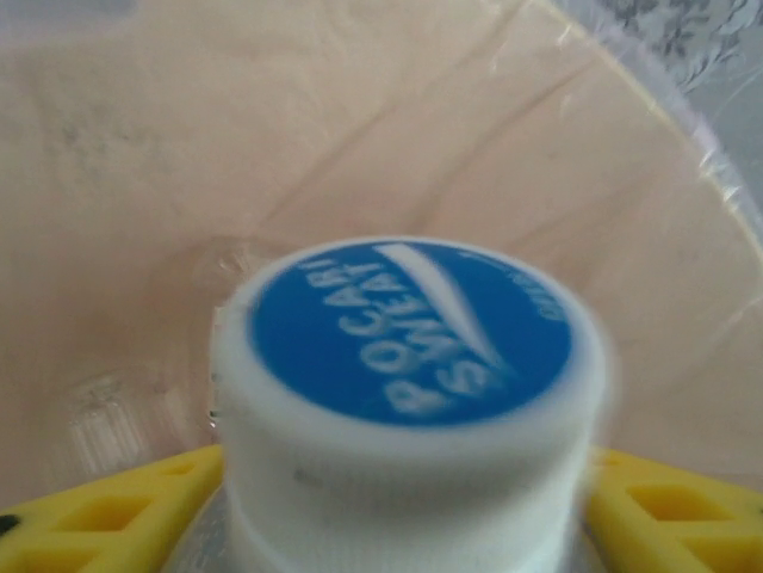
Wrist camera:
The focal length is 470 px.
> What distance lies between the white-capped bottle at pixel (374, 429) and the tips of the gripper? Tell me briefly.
The separation between the fingertips and the white-capped bottle at pixel (374, 429) measures 2.7 cm.
